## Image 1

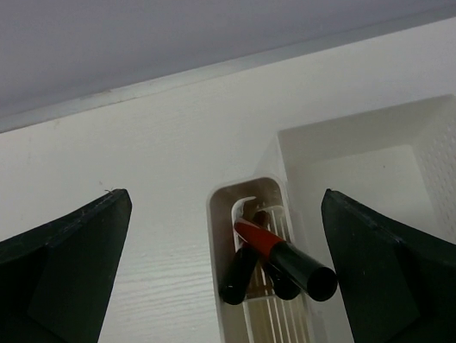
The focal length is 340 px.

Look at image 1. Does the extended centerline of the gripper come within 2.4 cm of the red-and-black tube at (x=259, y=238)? No
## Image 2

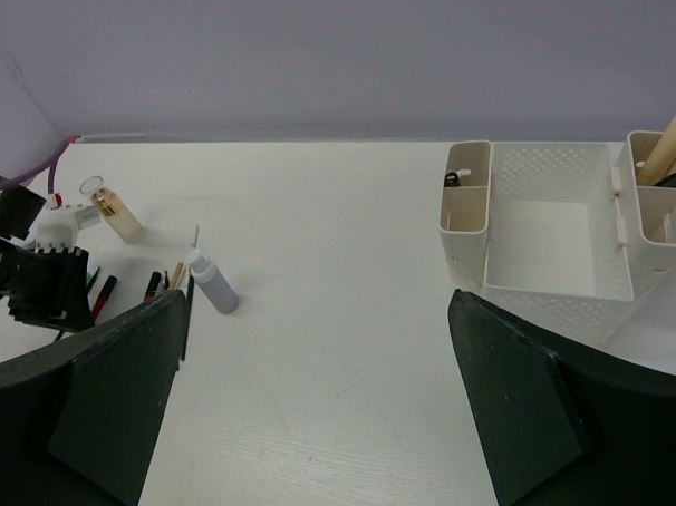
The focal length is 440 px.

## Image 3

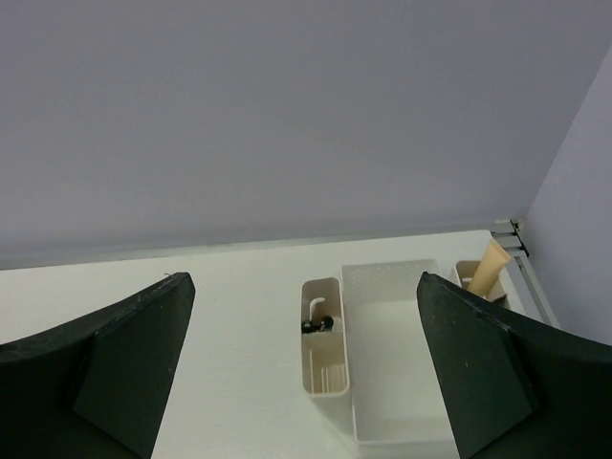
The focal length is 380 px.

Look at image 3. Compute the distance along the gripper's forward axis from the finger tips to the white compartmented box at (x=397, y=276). 18.9 cm
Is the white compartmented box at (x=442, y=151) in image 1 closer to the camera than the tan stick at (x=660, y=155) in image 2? Yes
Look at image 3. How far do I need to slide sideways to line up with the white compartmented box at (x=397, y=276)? Right by 12.0 cm
